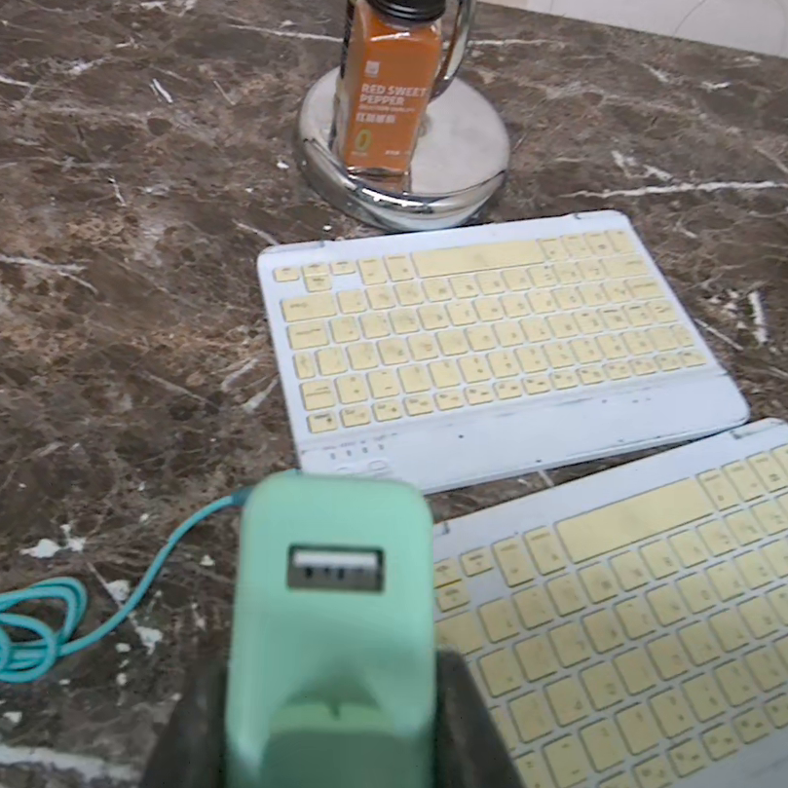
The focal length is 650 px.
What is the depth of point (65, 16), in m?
0.486
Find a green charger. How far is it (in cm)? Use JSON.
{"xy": [335, 585], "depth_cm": 7.9}
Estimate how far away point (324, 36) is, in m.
0.514
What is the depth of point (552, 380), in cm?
34.8
